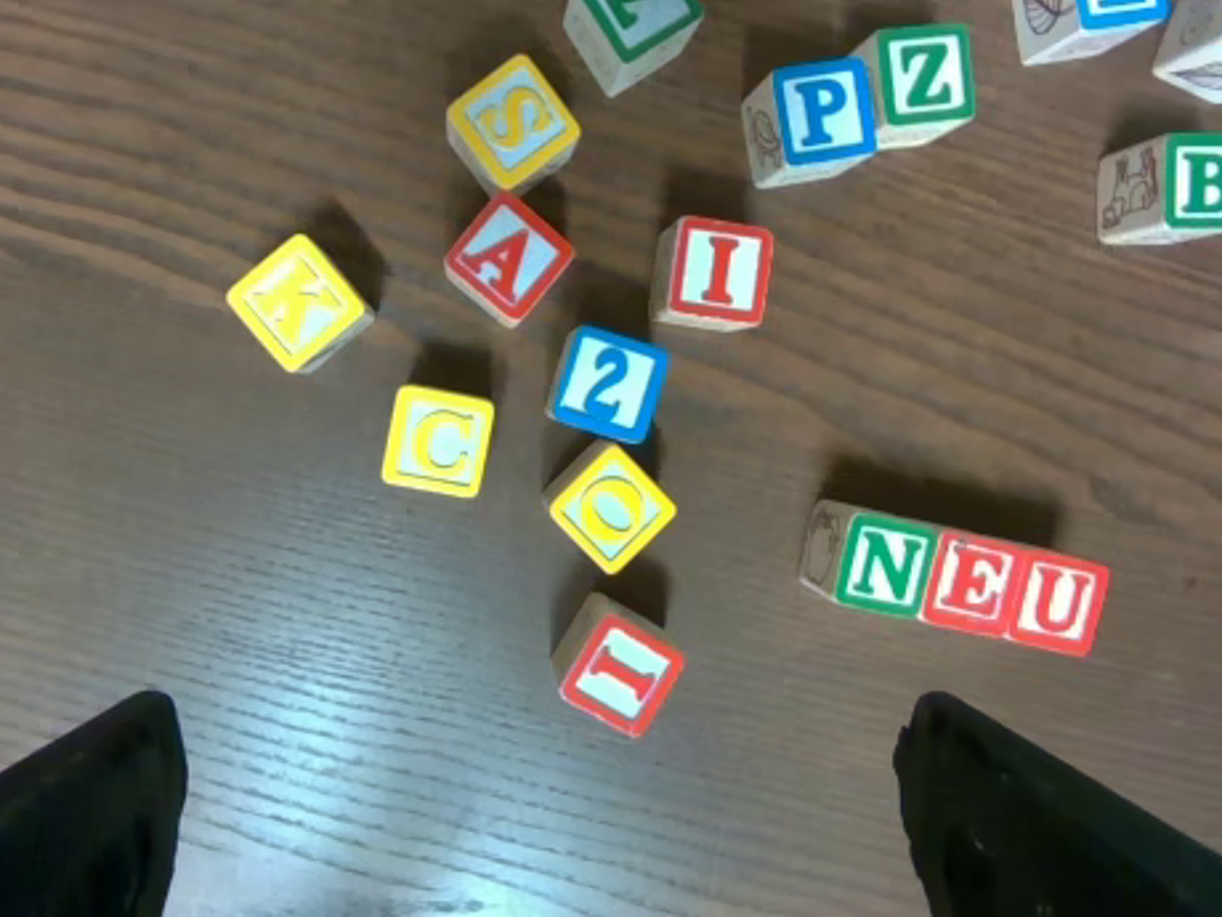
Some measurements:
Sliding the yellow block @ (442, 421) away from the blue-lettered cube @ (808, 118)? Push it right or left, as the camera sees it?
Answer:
Left
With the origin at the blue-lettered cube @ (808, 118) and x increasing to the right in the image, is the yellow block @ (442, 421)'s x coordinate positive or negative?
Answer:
Negative
